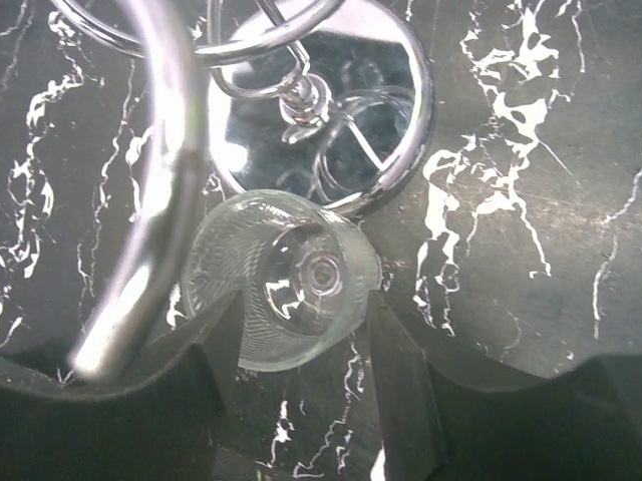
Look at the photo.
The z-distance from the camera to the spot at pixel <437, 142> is 0.256 m.
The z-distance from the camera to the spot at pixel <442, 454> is 0.066 m.
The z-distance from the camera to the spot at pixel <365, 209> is 0.266 m.
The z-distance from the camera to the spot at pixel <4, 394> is 0.037 m.
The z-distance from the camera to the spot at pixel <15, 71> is 0.355 m.
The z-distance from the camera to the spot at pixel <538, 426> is 0.045 m.
